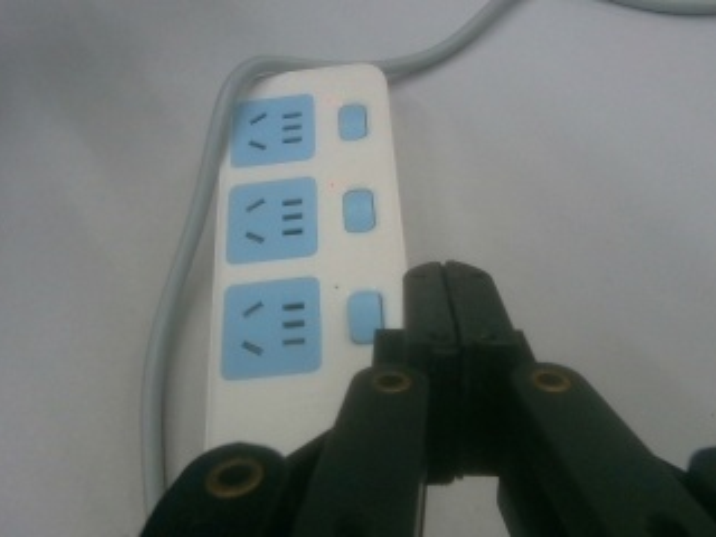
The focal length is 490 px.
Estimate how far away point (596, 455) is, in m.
0.056
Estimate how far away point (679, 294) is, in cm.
19.5
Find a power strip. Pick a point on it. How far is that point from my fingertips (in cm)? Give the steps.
Where the fingertips would meet: pixel (438, 296), depth ≈ 11.2 cm
Power strip: pixel (309, 231), depth ≈ 18.1 cm
Ahead = object depth - fingertip depth = 18.1 - 11.2 = 6.9 cm
Right of the fingertips ≈ -4.2 cm
Down from the fingertips ≈ -2.0 cm
Straight-line distance = sqrt(ahead^2 + right^2 + down^2) = sqrt(6.9^2 + (-4.2)^2 + (-2.0)^2) = 8.3 cm
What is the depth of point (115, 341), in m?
0.200
